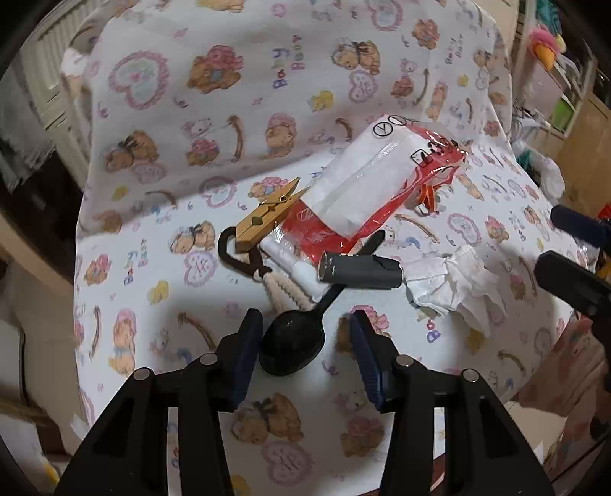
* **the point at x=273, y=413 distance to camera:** 99 mm
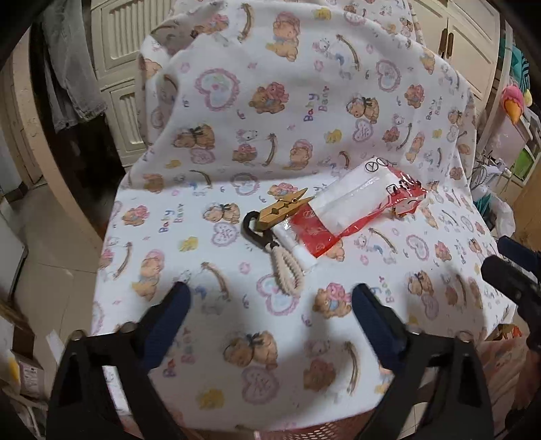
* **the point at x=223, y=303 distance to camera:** 144 mm
